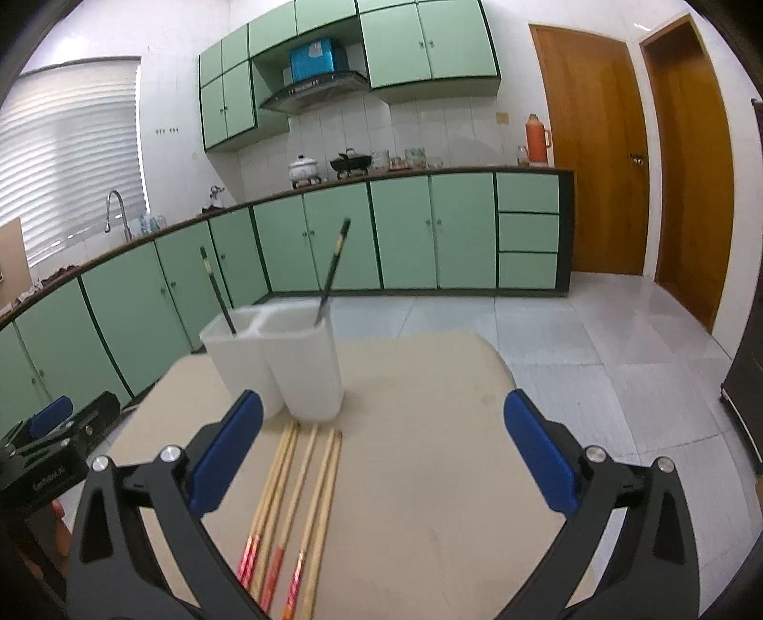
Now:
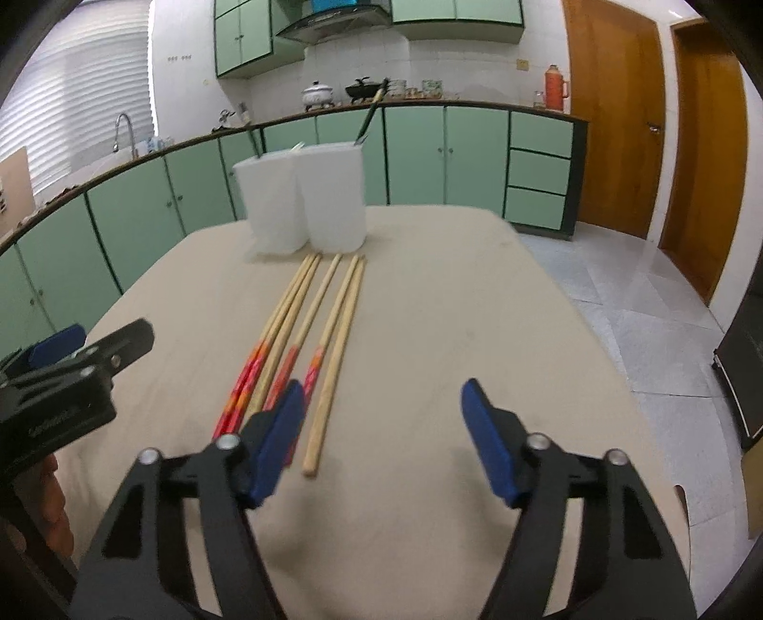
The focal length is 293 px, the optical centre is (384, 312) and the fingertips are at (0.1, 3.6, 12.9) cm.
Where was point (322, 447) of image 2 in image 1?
out of view
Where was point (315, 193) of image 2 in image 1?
[284, 372]
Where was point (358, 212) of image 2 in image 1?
[330, 383]
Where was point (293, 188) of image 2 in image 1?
[264, 366]
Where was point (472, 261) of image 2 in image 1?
[451, 431]
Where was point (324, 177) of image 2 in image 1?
[290, 359]
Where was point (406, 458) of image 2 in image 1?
out of view
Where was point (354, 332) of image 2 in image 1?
[331, 530]
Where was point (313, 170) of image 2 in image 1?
[281, 353]
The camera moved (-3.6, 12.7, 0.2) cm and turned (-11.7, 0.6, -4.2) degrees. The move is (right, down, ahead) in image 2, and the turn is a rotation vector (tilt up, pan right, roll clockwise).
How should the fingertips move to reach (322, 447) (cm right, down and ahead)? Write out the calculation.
Same point in image 1: out of view, so can't triangulate
Depth by eye ≈ 14.9 cm
Right of the camera ≈ -3.4 cm
Down from the camera ≈ 7.6 cm
From the fingertips = (right, down, depth) - fingertips = (-3.4, 7.6, 14.9) - (0.1, 3.6, 12.9) = (-3.5, 4.0, 2.0) cm
Is that point where the fingertips would close? no
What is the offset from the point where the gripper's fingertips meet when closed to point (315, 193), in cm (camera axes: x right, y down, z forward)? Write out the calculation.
Same point in image 1: (284, 372)
Lens distortion: too large to triangulate
Depth by eye ≈ 29.7 cm
Right of the camera ≈ -7.6 cm
Down from the camera ≈ -13.1 cm
From the fingertips = (right, down, depth) - fingertips = (-7.6, -13.1, 29.7) - (0.1, 3.6, 12.9) = (-7.7, -16.7, 16.8) cm
Is that point where the fingertips would close? no
